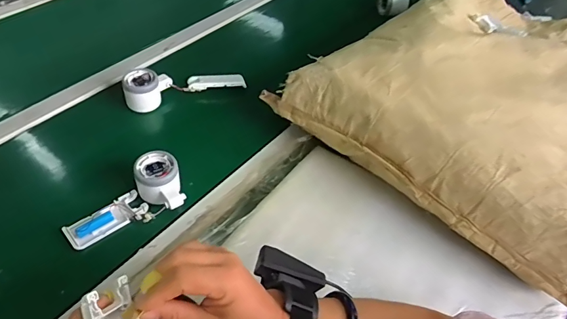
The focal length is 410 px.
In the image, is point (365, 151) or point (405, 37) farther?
point (405, 37)

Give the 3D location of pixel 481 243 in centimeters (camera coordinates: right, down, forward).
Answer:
(24.6, 10.5, 53.1)

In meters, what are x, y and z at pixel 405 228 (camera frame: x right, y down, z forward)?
(0.165, 0.095, 0.574)

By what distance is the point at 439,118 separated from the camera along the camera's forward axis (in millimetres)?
527

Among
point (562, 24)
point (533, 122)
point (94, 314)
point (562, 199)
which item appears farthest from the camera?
point (562, 24)

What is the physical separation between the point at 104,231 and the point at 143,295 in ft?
0.769

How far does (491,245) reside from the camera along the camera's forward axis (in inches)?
20.70

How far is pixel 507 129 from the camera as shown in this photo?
53.2 centimetres

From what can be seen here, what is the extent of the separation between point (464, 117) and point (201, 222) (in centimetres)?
35.9

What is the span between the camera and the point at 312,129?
619 mm

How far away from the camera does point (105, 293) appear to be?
0.321 meters

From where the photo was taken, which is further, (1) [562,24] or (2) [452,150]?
(1) [562,24]

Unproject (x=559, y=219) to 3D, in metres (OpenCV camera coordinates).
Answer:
(0.316, 0.070, 0.498)

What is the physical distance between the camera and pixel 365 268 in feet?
1.693

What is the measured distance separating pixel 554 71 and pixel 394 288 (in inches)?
16.49

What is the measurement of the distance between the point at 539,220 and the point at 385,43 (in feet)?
1.027

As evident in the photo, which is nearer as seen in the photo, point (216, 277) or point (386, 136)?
point (216, 277)

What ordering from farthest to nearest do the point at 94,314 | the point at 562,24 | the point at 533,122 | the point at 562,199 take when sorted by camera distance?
the point at 562,24
the point at 533,122
the point at 562,199
the point at 94,314

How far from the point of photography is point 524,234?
1.663 ft

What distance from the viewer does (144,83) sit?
0.667 meters

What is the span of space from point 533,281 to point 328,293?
0.272 meters

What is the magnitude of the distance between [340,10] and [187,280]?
4.734 feet

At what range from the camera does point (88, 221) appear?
51.1 cm
